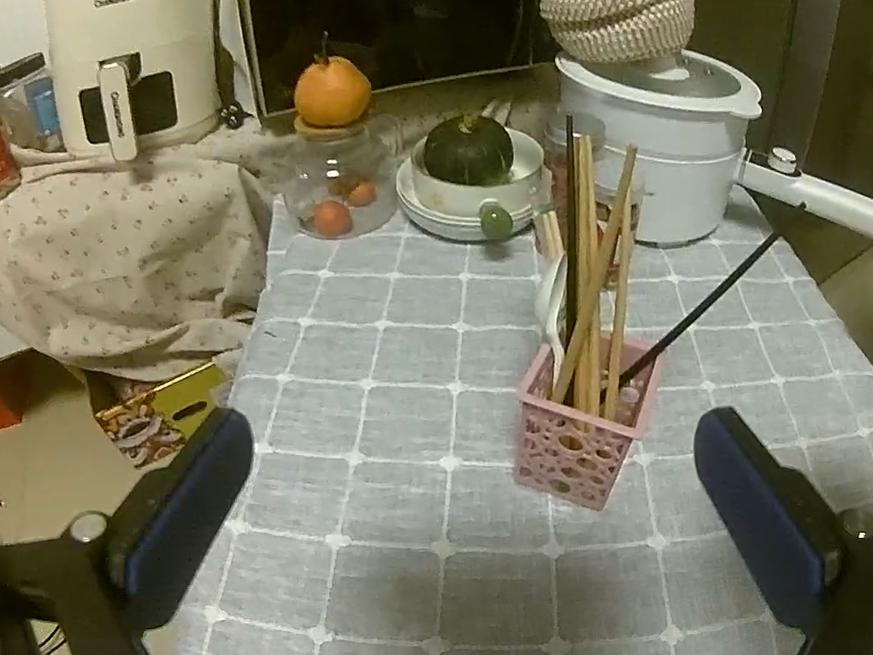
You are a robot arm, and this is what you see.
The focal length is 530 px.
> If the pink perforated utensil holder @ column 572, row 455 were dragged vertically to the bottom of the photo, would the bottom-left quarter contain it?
no
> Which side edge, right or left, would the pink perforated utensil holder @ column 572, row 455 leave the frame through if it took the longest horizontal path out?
left
